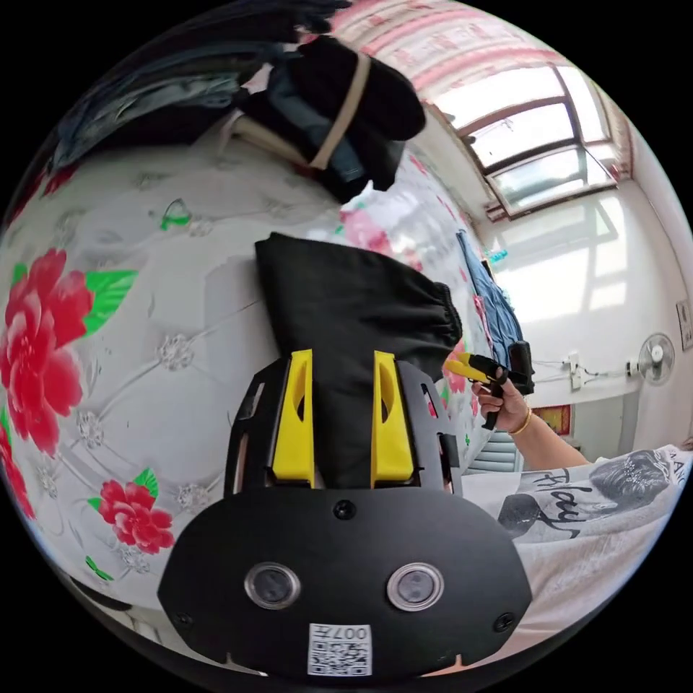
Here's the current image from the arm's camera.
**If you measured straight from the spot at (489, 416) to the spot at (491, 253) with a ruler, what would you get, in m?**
roughly 2.320 m

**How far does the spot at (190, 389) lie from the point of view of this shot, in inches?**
Roughly 5.8 in.

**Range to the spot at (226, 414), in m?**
That's 0.164 m.

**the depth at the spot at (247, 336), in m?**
It's about 0.193 m away.

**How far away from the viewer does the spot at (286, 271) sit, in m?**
About 0.208 m.

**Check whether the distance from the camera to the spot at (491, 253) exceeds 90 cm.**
Yes

